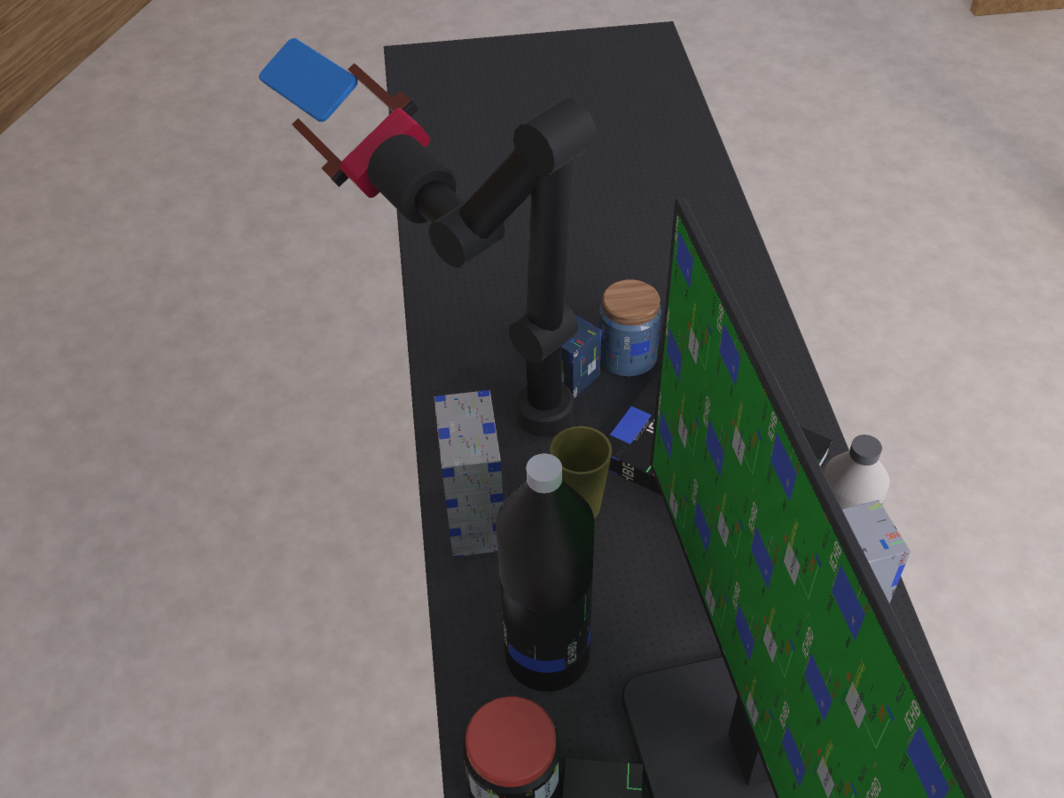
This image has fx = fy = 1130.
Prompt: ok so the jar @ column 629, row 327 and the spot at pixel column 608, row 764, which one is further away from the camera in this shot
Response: the jar @ column 629, row 327

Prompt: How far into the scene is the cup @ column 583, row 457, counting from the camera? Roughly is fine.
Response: It's 128 cm away.

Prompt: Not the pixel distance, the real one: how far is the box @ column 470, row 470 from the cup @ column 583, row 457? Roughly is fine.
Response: Roughly 18 cm in a straight line.

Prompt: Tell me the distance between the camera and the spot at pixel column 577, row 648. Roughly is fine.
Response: About 111 cm.

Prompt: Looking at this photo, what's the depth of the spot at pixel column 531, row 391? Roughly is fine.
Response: That's 134 cm.

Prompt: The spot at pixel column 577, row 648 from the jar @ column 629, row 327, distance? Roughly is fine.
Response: About 43 cm apart.

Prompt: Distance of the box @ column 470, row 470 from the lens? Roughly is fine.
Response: 115 cm.

